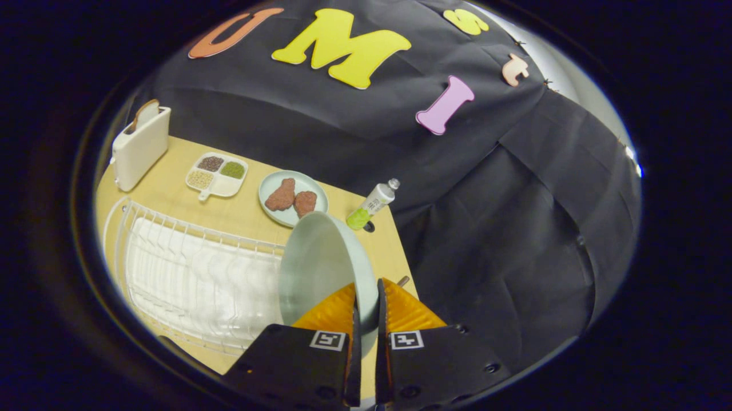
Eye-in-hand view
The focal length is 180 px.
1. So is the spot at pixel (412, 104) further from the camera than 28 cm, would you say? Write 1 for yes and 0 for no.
1
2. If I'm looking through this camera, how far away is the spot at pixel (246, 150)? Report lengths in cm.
52
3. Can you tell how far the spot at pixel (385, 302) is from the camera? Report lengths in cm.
11
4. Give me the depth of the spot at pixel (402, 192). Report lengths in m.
0.84
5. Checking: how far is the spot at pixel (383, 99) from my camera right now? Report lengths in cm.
50
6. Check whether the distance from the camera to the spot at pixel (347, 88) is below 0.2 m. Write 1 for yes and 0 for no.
0
